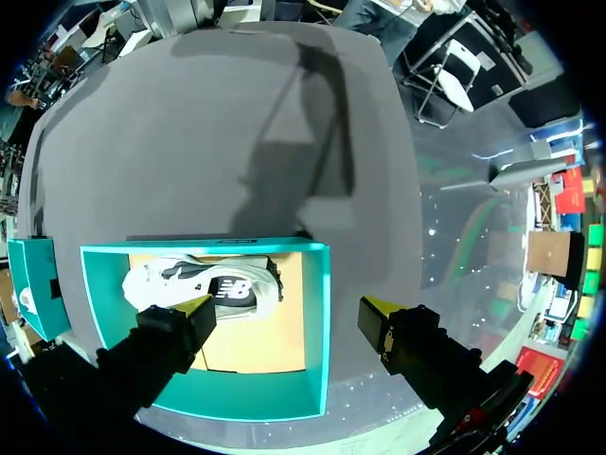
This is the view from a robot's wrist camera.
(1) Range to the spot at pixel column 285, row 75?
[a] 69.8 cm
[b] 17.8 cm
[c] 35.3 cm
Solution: c
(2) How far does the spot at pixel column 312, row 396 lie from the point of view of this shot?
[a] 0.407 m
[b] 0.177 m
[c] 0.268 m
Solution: c
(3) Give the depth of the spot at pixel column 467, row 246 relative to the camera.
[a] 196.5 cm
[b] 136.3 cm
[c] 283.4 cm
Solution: b
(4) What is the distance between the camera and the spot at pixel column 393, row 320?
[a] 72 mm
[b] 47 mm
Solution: a
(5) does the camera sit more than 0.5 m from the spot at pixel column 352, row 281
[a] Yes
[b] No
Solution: b
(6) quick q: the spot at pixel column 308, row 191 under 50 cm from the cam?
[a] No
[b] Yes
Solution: b
